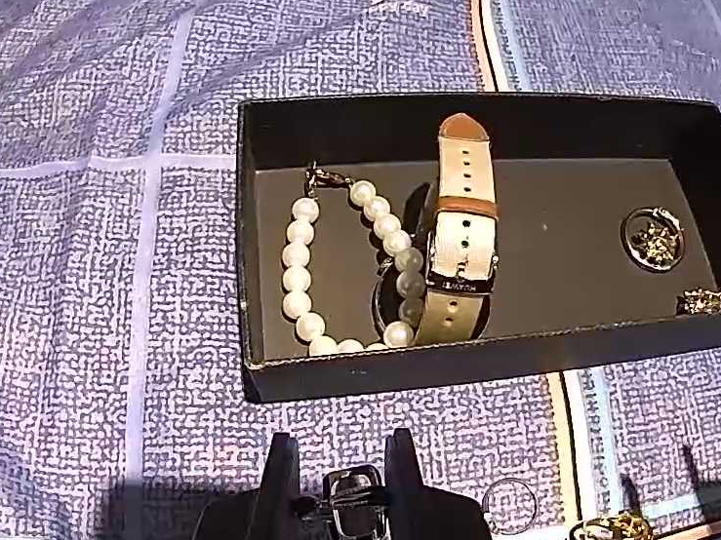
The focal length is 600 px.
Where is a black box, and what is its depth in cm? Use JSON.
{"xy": [576, 162], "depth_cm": 24.5}
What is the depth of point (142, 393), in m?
0.194
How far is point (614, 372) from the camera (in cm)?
20.9
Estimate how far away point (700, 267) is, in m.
0.229
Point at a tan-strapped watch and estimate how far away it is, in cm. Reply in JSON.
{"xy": [461, 232], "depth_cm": 16.2}
